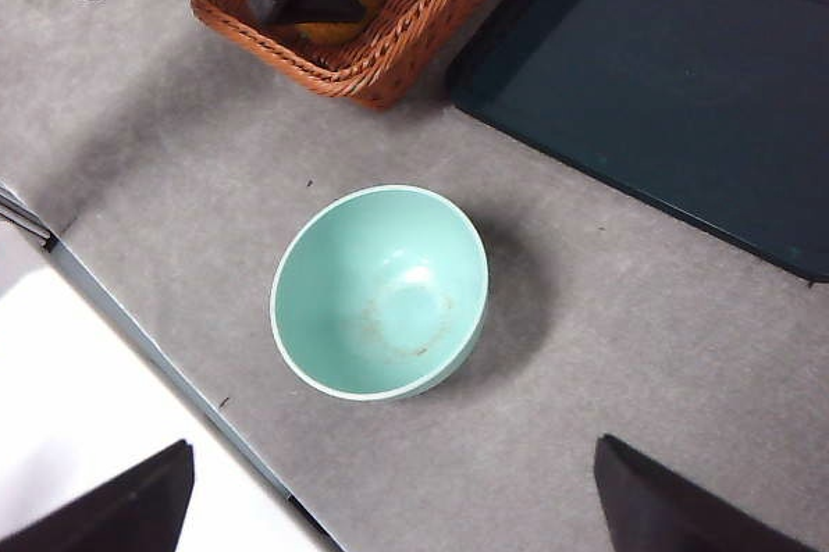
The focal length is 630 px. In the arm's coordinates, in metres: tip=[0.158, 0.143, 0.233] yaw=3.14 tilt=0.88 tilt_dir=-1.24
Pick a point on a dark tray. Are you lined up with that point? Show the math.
Dark tray: pixel (662, 100)
Going straight down, the gripper lands at: (553, 548)
Offset right in the picture ≈ 0.089 m
Offset up in the picture ≈ 0.240 m
Picture right, in the arm's axes = (cos(yaw), sin(yaw)) = (cos(3.14), sin(3.14)) = (-1.000, 0.002)
Picture up, in the arm's axes = (-sin(yaw), cos(yaw)) = (-0.002, -1.000)
Move = offset right * picture right + offset up * picture up = 0.089 * (-1.000, 0.002) + 0.240 * (-0.002, -1.000) = (-0.089, -0.240) m
Target = tip + move = (0.158, 0.143) + (-0.089, -0.240) = (0.069, -0.097) m
Length of the move = sqrt((-0.089)^2 + (-0.240)^2) = 0.256 m
Lined up (within 0.02 m)? 0.256 >= 0.02, so no
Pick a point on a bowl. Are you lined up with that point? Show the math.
Bowl: pixel (380, 292)
Going straight down, the gripper lands at: (553, 548)
Offset right in the picture ≈ -0.086 m
Offset up in the picture ≈ 0.147 m
Picture right, in the arm's axes = (cos(yaw), sin(yaw)) = (cos(3.14), sin(3.14)) = (-1.000, 0.002)
Picture up, in the arm's axes = (-sin(yaw), cos(yaw)) = (-0.002, -1.000)
Move = offset right * picture right + offset up * picture up = -0.086 * (-1.000, 0.002) + 0.147 * (-0.002, -1.000) = (0.086, -0.147) m
Target = tip + move = (0.158, 0.143) + (0.086, -0.147) = (0.244, -0.004) m
Length of the move = sqrt(0.086^2 + (-0.147)^2) = 0.170 m
Lined up (within 0.02 m)? 0.170 >= 0.02, so no
